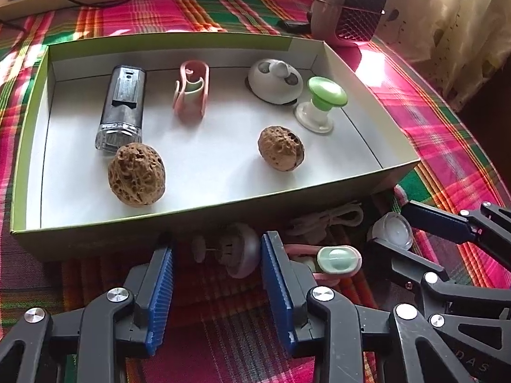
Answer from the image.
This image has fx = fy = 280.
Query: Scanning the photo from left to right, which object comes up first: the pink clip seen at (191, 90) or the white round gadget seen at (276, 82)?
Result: the pink clip
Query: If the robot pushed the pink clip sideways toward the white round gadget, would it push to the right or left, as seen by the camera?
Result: right
